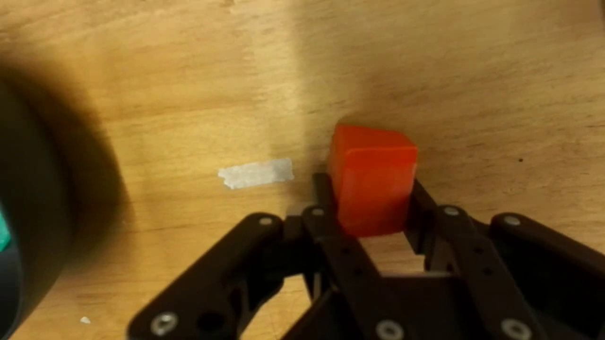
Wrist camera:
The width across the white tape strip works out to 0.5in.
The longest side of the white tape strip is approximately 1.6in.
Seen from the camera, of the white tape strip and the table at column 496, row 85 the further one is the white tape strip.
Measured from the camera, the black bowl is 6.3in away.
